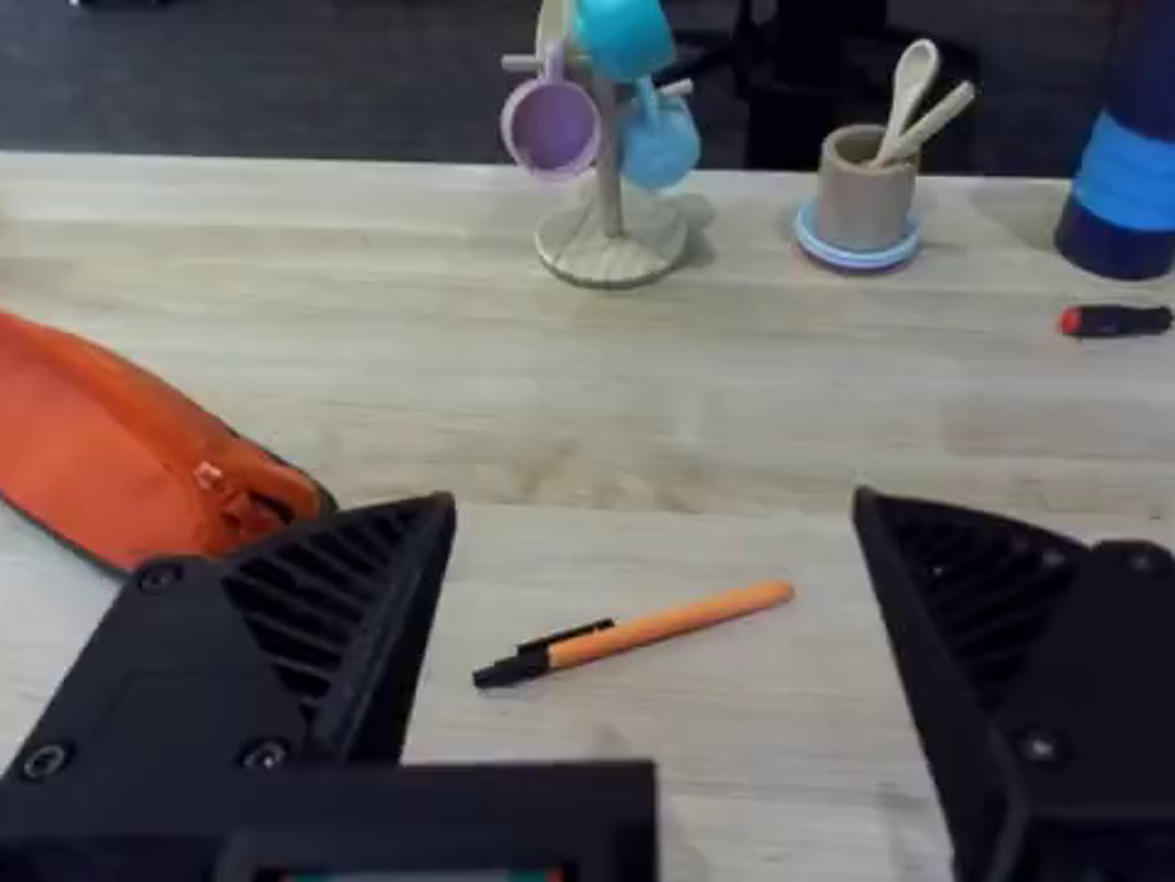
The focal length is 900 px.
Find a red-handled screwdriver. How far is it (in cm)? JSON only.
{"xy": [1102, 319], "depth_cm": 51.5}
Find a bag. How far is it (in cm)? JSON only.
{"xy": [74, 432], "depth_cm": 38.5}
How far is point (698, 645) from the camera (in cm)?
39.2
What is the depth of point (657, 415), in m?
0.48
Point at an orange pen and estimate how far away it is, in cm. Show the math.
Pixel: (574, 648)
Endpoints: (472, 676), (790, 584)
Span in pixels = sqrt((790 - 472)**2 + (676 - 584)**2) = 331 px
Real span ~ 14.4 cm
Distance from the camera = focal length * real span / span in pixels = 900 * 14.4 / 331 = 39.2 cm
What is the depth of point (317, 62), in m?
2.78
